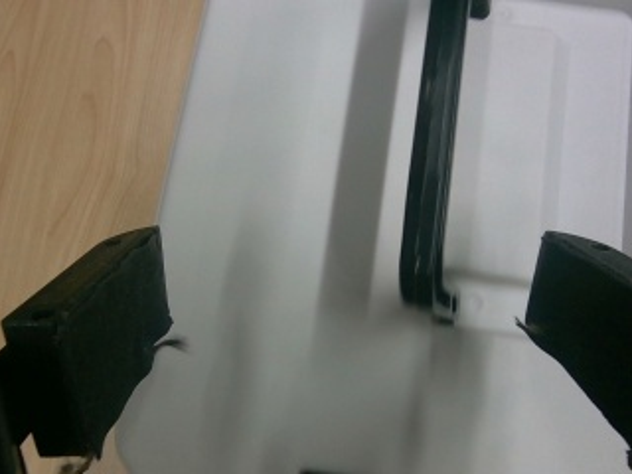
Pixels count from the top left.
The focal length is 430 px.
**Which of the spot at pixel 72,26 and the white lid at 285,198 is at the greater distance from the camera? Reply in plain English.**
Of the pair the spot at pixel 72,26 and the white lid at 285,198, the one farther out is the spot at pixel 72,26.

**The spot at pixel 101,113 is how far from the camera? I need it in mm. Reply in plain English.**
The estimated depth of the spot at pixel 101,113 from the camera is 286 millimetres.

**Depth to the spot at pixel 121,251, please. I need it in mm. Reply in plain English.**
The distance between the lens and the spot at pixel 121,251 is 82 millimetres.

